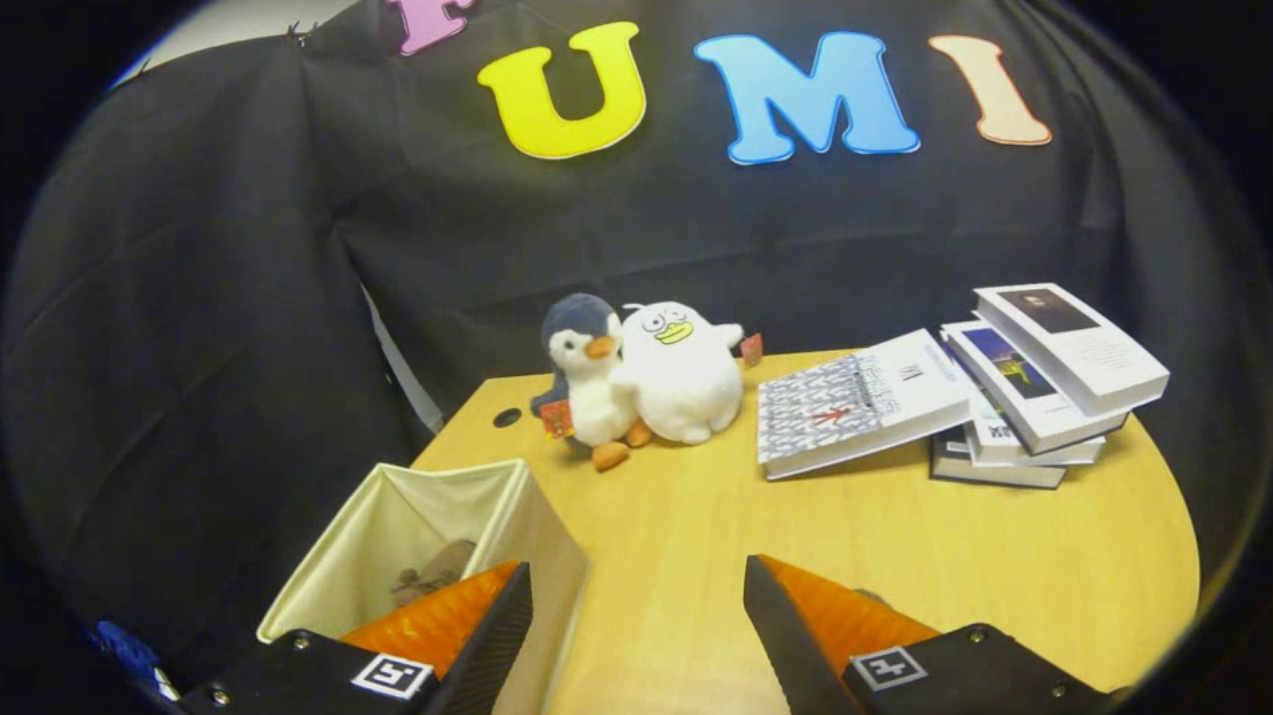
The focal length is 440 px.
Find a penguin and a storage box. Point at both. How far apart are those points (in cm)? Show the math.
Penguin: at (681, 374), depth ≈ 52.7 cm
Storage box: at (413, 510), depth ≈ 42.2 cm
Gap in the image plane ≈ 34.5 cm
Depth gap = 52.7 - 42.2 = 10.5 cm
Straight-line distance = sqrt(gap in the image plane^2 + depth gap^2) = sqrt(34.5^2 + 10.5^2) = 36.1 cm
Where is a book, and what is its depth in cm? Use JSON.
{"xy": [877, 396], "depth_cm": 44.1}
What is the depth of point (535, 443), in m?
0.680
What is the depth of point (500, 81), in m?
0.603
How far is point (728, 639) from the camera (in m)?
0.329
